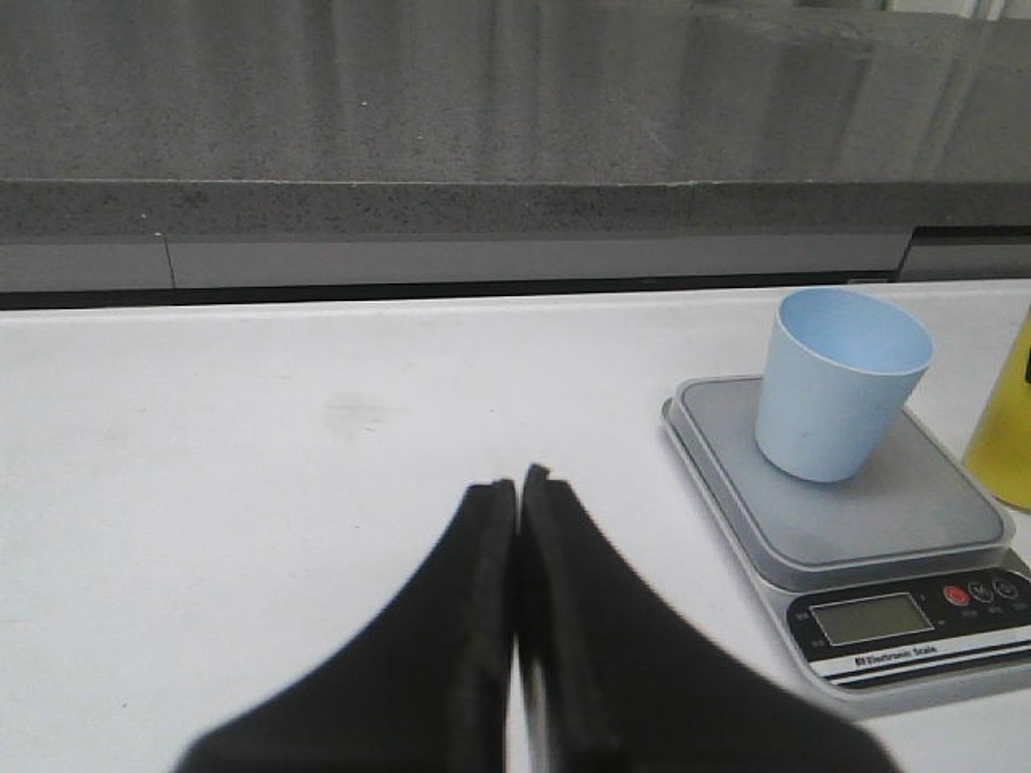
Suppose the lens faces north horizontally: is the scale at [886, 572] more to the east or west of the image centre?

east

If I drag the yellow seasoning bottle at [1001, 443] straight toward the light blue cup, which way does it move in the image, right or left?

left

To crop this photo so the yellow seasoning bottle at [1001, 443] stays in but the light blue cup is cut off, which side should I trim from, left or right?

left

